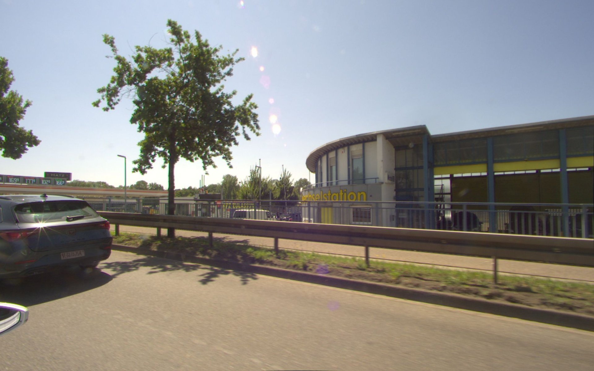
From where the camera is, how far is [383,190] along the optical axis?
705 inches

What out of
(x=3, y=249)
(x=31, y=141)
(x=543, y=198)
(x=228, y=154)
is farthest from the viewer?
(x=543, y=198)

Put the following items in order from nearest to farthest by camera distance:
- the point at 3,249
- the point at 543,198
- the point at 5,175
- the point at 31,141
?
the point at 3,249
the point at 31,141
the point at 543,198
the point at 5,175

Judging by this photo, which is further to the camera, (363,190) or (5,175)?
(5,175)

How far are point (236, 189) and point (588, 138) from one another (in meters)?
28.3

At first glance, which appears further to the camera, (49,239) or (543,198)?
(543,198)

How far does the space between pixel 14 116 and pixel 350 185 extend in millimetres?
17260

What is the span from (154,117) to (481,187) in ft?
87.0

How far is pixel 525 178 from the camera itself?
24457 millimetres

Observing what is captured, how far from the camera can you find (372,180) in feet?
62.9

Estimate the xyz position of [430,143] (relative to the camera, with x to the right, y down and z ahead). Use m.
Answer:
(8.16, -2.80, 18.62)

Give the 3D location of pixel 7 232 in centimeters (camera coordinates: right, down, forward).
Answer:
(-421, 58, 441)

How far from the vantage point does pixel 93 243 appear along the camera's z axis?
4986 mm

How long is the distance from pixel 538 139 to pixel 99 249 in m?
19.7

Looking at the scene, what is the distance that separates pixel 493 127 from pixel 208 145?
50.4 ft

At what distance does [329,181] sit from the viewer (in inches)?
875

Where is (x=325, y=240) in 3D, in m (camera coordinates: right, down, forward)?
(0.52, 0.88, 5.57)

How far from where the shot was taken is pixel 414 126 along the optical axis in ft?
56.6

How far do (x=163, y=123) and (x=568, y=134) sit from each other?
61.4ft

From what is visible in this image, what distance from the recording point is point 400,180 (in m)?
19.8

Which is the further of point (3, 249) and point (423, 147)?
point (423, 147)

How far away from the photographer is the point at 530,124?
15708mm

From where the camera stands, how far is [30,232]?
172 inches
